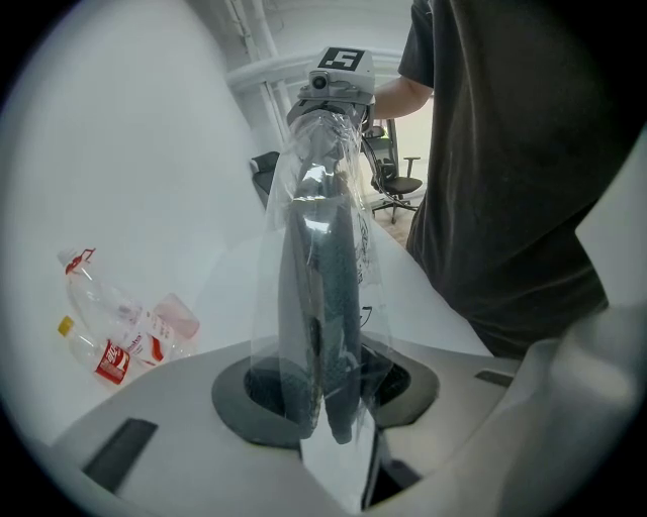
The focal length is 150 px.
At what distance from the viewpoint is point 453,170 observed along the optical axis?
126 millimetres

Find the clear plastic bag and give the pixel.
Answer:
[288, 202]

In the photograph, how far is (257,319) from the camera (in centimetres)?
28.2

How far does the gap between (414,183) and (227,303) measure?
2.155 m

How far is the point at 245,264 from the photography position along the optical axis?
47.0cm

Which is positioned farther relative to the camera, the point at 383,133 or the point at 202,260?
the point at 383,133

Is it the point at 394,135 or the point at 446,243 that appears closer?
the point at 446,243

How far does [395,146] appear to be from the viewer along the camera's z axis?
180.1 cm

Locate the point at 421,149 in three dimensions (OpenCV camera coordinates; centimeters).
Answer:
(153.8, -172.5, 189.1)

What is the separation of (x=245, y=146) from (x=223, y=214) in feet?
3.472

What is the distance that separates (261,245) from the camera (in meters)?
0.537

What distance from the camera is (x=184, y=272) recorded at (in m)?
0.351

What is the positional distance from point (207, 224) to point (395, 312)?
0.684m

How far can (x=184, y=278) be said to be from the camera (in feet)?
1.138

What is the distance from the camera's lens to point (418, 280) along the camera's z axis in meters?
0.261

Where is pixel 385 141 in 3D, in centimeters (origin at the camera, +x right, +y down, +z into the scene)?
(89.4, -170.0, 182.7)

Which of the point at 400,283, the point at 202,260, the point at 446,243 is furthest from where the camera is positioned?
the point at 202,260

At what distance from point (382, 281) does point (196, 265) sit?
0.544 m
